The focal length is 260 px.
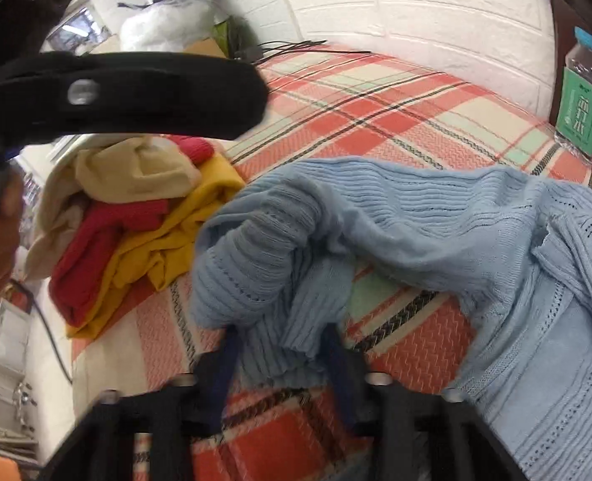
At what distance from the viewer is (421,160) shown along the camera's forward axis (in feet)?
0.53

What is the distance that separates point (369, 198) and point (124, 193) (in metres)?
0.13

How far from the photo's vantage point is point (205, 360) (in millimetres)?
79

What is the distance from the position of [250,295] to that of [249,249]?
0.057 ft

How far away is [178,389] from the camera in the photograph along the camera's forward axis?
0.06 meters

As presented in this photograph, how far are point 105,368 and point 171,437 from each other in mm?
165

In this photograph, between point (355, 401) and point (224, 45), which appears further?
point (224, 45)

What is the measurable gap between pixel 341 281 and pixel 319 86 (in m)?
0.32

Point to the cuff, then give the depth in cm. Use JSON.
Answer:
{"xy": [305, 323], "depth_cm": 10.0}

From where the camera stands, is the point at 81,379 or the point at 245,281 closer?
the point at 245,281

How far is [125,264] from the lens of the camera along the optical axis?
0.488 feet

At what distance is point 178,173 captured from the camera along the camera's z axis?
0.14m

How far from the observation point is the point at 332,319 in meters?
0.10

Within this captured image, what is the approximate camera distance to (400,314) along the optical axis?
0.11 meters

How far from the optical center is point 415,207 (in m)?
0.13

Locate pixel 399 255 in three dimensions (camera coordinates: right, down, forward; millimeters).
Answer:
(45, 6, 107)

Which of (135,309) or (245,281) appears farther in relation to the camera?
(135,309)

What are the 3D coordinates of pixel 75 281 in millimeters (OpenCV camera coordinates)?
(-148, 24, 126)
